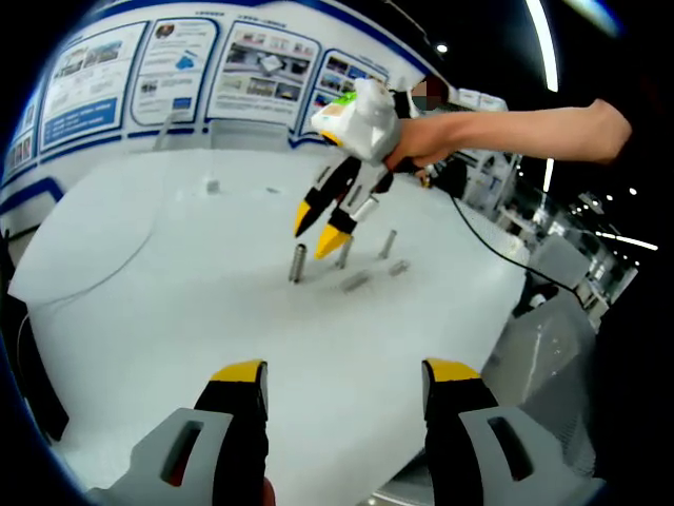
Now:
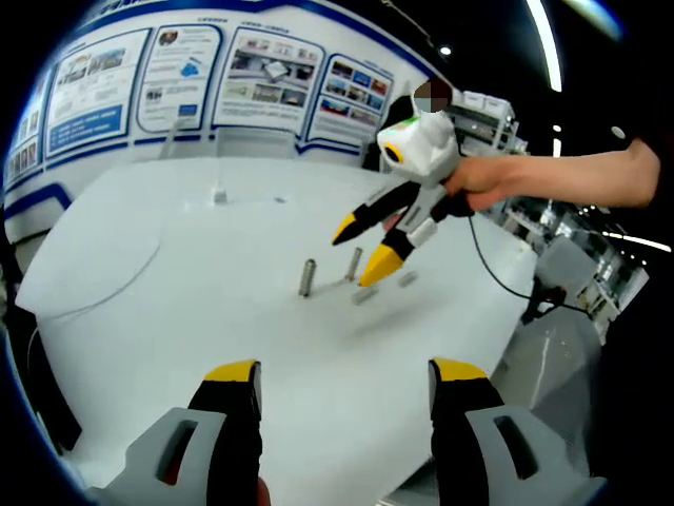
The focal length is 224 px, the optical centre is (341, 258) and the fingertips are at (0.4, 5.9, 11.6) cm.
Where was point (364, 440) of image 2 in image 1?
[359, 431]
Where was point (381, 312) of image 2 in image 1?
[372, 300]
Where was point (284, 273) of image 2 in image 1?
[273, 259]
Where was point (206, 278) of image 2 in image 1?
[197, 265]
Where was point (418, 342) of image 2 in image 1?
[410, 331]
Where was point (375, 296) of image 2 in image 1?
[365, 284]
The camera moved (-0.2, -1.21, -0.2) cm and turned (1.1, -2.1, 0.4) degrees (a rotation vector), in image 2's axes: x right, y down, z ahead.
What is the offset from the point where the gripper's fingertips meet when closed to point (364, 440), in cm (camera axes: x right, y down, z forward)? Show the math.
In image 1: (359, 431)
Lens distortion: too large to triangulate
Depth by eye ≈ 15.8 cm
Right of the camera ≈ 2.2 cm
Down from the camera ≈ 17.1 cm
Offset = (right, down, depth) − fingertips = (2.2, 17.1, 15.8) − (0.4, 5.9, 11.6) = (1.8, 11.2, 4.2) cm
Between the fingers? no
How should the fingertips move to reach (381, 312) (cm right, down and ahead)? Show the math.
In image 1: (372, 300)
Lens distortion: small
With the camera's turn undone = (372, 300) rotated by (-1.1, 2.1, -0.4) degrees = (381, 304)
Parallax in y = 304 − 312 = -8 px, too small to triangulate
Depth by eye ≈ 31.8 cm
Right of the camera ≈ 5.9 cm
Down from the camera ≈ 8.0 cm
Offset = (right, down, depth) − fingertips = (5.9, 8.0, 31.8) − (0.4, 5.9, 11.6) = (5.5, 2.1, 20.2) cm
Between the fingers? no
